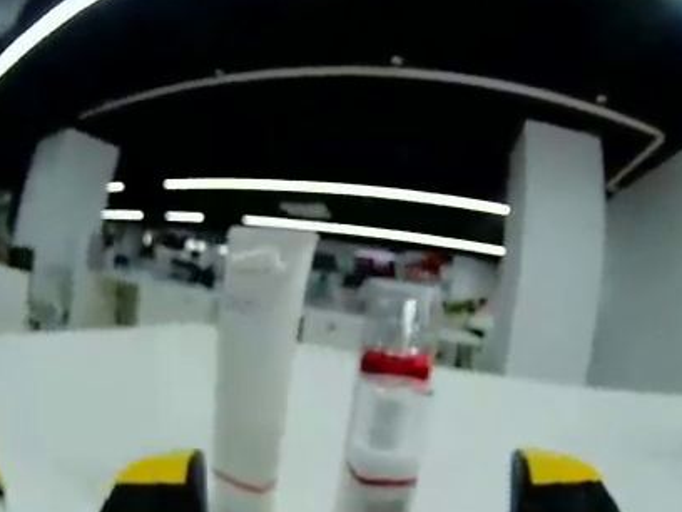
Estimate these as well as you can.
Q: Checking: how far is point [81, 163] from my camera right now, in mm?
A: From the viewpoint of this photo, point [81, 163] is 3476 mm away.
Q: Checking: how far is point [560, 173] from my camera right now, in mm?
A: From the viewpoint of this photo, point [560, 173] is 2392 mm away.
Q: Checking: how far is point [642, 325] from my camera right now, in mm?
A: From the viewpoint of this photo, point [642, 325] is 2111 mm away.
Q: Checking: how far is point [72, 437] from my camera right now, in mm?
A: From the viewpoint of this photo, point [72, 437] is 215 mm away.
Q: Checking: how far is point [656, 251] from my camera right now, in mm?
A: From the viewpoint of this photo, point [656, 251] is 2092 mm away.
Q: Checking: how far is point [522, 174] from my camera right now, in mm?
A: From the viewpoint of this photo, point [522, 174] is 2597 mm away.
